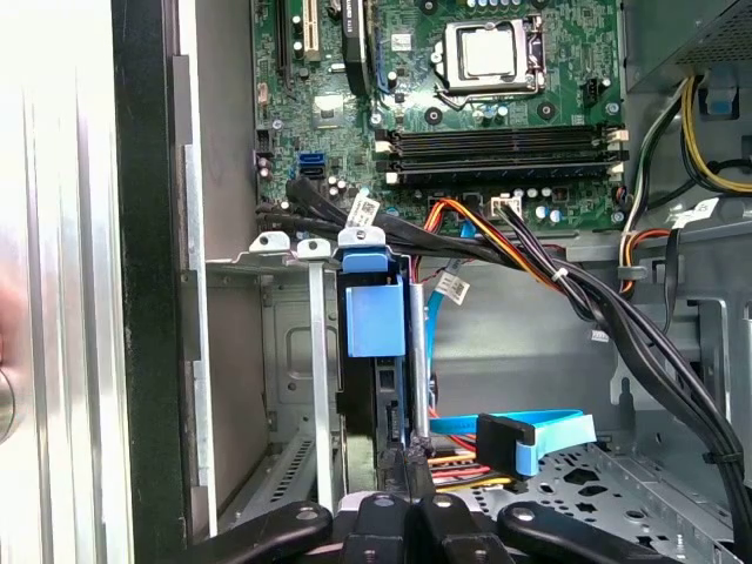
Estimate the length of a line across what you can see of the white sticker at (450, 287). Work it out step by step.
Actual size ≈ 1.8 cm
Edges: (438, 281), (465, 294)
Apparent size = √((465 - 438)² + (294 - 281)²) = 30 px
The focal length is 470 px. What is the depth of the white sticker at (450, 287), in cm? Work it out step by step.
Depth = focal length · actual size / apparent size = 470 · 1.8 / 30 = 28.2 cm
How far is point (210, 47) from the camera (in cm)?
23.9
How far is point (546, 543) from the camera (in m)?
0.10
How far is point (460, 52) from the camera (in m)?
0.31
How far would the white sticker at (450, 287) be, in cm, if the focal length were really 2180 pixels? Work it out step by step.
Depth = focal length · actual size / apparent size = 2180 · 1.8 / 30 = 130.8 cm
